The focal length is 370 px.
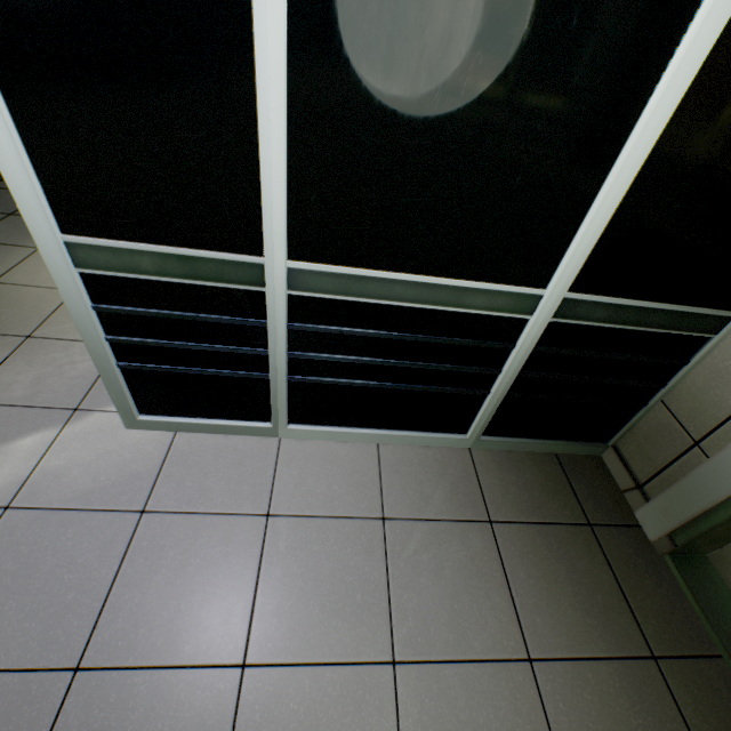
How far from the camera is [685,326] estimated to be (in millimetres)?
1468

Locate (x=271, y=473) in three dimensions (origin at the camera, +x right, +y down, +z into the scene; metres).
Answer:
(-0.44, 0.50, 1.70)

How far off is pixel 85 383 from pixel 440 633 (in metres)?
2.05

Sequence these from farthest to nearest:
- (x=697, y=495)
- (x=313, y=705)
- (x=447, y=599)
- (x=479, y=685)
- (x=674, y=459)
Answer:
(x=674, y=459), (x=697, y=495), (x=447, y=599), (x=479, y=685), (x=313, y=705)

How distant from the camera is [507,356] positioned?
1.56 m

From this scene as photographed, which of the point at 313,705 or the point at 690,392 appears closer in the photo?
the point at 313,705

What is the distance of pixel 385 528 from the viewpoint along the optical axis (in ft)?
5.22

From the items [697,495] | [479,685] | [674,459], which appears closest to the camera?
[479,685]

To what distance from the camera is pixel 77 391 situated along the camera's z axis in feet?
6.16

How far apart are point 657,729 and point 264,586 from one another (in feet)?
4.66

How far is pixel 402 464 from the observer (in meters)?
1.84

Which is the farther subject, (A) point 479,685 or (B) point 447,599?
(B) point 447,599

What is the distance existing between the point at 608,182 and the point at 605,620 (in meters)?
1.61

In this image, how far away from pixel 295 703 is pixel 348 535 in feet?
1.79

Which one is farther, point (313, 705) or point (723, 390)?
point (723, 390)

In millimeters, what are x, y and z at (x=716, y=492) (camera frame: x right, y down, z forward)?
(1401, 508, 1458)

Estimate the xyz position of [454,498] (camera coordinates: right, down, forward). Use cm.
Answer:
(42, 63, 174)

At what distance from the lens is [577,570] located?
62.1 inches

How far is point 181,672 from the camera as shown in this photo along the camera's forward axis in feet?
3.81

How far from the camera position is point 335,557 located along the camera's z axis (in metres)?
1.47

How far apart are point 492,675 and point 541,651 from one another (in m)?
0.22

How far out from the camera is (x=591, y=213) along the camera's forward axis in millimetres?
1134

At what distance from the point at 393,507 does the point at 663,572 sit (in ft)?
4.02
